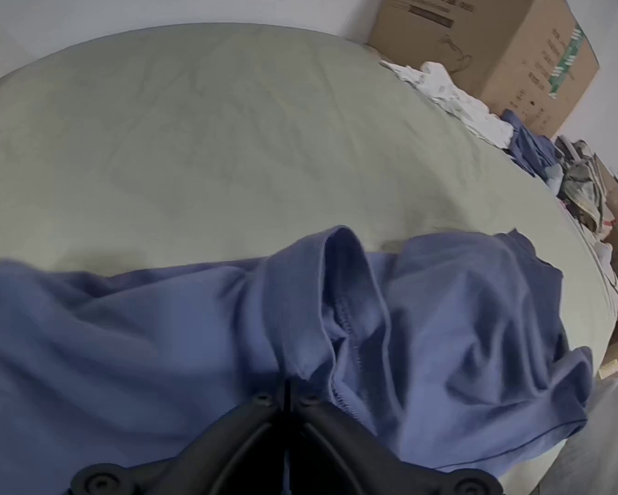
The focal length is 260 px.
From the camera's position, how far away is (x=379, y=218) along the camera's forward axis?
0.682ft

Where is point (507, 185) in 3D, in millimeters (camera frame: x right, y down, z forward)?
(333, -111, 357)

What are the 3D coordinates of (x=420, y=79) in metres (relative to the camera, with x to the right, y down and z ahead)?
(0.283, -0.425, 0.544)

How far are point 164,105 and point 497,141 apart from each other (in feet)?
2.042

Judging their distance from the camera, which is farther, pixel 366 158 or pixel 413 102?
pixel 413 102

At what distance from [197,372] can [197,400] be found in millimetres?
14

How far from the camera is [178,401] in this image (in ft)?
0.337

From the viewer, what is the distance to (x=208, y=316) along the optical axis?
123mm

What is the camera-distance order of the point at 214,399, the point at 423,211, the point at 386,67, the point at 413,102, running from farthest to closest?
the point at 386,67 > the point at 413,102 > the point at 423,211 > the point at 214,399

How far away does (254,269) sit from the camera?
0.147 meters

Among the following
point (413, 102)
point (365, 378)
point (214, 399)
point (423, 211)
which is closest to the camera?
point (214, 399)

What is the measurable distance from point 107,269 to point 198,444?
0.124 meters

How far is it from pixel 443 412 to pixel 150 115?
0.363 meters

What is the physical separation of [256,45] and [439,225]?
20.69 inches

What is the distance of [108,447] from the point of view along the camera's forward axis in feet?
0.256

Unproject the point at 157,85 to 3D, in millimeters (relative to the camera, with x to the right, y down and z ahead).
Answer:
(-195, -222, 270)

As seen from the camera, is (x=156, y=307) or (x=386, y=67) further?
(x=386, y=67)

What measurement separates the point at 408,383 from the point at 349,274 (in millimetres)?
71

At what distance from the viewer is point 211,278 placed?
0.437 feet

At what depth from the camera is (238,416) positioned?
7.1 cm

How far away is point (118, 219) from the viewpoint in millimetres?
149

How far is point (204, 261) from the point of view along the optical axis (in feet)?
0.486

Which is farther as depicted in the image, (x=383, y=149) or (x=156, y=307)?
(x=383, y=149)
